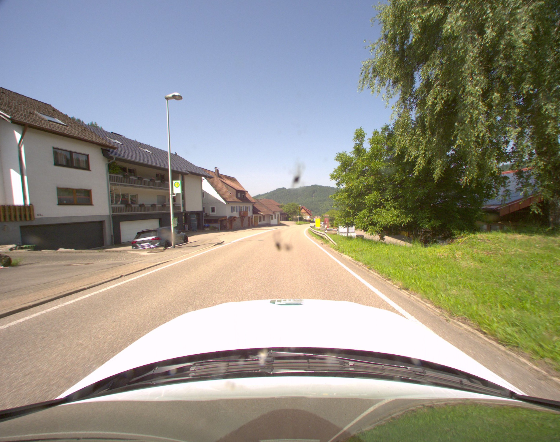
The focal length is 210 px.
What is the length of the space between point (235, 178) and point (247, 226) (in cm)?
1385

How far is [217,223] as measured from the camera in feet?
121

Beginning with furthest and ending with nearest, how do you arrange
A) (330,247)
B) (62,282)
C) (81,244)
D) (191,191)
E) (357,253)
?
(191,191) > (81,244) > (330,247) > (357,253) > (62,282)

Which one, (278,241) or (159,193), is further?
(159,193)

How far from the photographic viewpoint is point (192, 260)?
825cm

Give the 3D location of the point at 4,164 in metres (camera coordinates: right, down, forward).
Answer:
(-18.37, -3.58, 13.77)

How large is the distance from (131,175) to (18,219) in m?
10.8

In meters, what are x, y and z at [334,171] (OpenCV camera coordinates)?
(3.38, -3.17, 14.00)

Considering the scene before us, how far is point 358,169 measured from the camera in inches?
488

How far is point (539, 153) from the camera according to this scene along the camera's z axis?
21.7ft

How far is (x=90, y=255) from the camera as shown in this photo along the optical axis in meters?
9.86

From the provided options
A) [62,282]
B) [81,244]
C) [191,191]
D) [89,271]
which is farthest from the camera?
[191,191]

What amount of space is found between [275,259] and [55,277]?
6.41 metres

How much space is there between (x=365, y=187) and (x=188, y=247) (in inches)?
458

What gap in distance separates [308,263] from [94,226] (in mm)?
19468

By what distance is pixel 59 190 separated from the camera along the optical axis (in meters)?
15.3

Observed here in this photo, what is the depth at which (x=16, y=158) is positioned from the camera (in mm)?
13468

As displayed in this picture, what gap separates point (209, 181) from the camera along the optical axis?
128ft

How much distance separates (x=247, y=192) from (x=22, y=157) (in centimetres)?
4083

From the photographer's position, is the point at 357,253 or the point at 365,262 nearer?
the point at 365,262

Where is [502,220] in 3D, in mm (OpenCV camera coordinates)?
(19271, 89, 18456)

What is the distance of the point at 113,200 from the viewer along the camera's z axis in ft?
62.3

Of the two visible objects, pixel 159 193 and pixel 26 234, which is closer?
pixel 26 234
